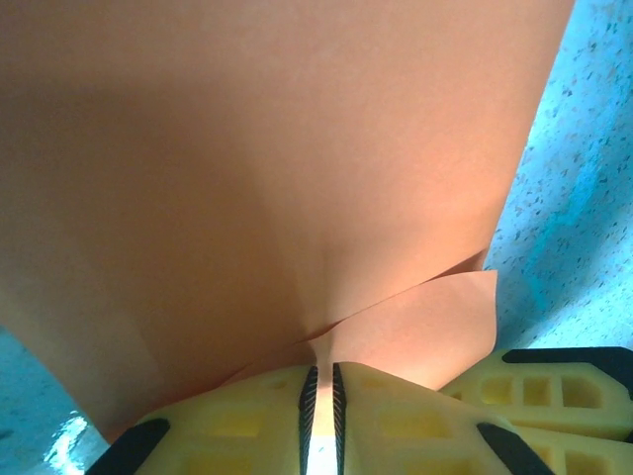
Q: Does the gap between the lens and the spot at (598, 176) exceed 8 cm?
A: Yes.
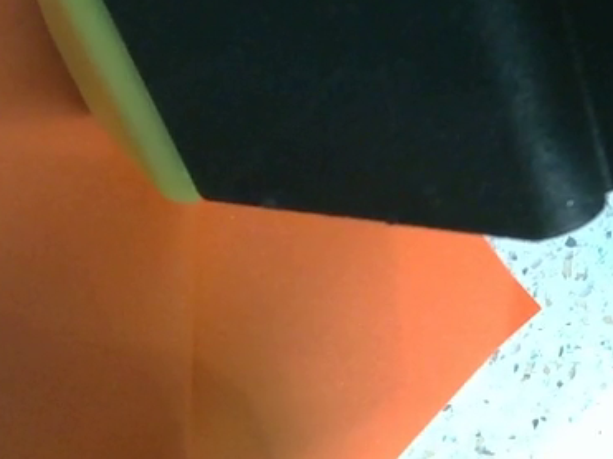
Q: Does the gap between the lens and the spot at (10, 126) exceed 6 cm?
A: Yes.
